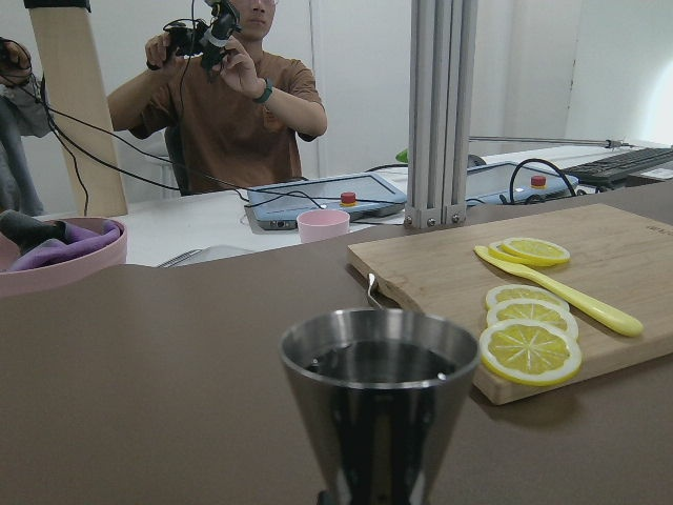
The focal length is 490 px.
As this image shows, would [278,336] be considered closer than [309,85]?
Yes

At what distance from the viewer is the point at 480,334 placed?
1.069ft

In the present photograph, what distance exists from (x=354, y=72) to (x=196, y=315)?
2.27 metres

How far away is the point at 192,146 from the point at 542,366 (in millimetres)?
1318

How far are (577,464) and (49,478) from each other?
0.27 m

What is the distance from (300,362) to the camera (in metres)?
0.17

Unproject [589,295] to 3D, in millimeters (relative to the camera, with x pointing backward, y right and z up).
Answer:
(-371, 192, -30)

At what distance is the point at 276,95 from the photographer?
1.25 metres

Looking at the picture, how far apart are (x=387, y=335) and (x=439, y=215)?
0.39m

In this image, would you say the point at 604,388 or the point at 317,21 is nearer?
the point at 604,388

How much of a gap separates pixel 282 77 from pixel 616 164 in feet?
3.10

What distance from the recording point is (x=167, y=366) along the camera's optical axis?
0.34 m

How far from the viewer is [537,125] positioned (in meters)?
2.37

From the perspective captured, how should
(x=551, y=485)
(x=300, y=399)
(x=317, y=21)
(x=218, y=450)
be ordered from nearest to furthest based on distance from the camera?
(x=300, y=399)
(x=551, y=485)
(x=218, y=450)
(x=317, y=21)

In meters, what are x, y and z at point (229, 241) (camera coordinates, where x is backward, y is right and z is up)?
(-0.858, -0.188, 0.024)

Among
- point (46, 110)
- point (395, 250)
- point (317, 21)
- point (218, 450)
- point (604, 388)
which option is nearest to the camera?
point (218, 450)

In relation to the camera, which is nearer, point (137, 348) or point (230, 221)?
point (137, 348)

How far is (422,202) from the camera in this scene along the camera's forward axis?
54.6 centimetres

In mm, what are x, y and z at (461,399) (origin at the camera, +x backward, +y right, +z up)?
(-147, 37, -43)

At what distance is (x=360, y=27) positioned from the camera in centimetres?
238.3

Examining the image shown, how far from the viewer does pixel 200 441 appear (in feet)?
0.88

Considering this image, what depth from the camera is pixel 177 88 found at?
4.454 feet

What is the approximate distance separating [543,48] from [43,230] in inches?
90.52
